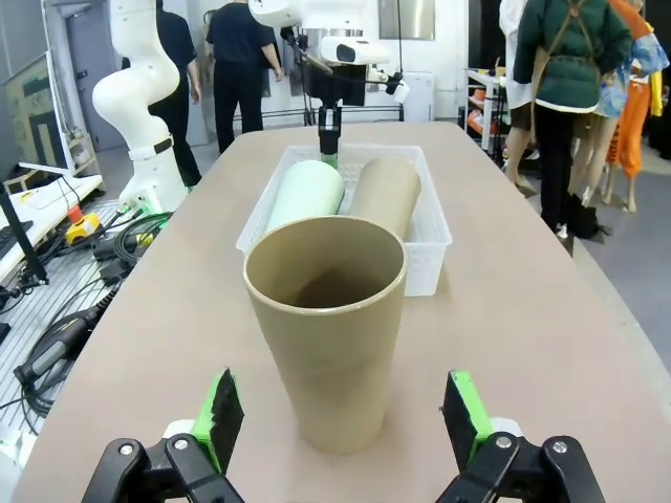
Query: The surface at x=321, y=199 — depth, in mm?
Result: 429 millimetres
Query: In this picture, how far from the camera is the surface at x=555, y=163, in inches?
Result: 65.0 inches
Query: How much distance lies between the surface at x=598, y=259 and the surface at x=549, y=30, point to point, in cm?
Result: 121.7 centimetres
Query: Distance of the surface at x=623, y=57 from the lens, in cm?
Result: 125.1 centimetres
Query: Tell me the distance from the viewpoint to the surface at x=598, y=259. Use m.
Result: 1.749 metres
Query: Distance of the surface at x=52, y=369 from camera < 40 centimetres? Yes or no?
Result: No
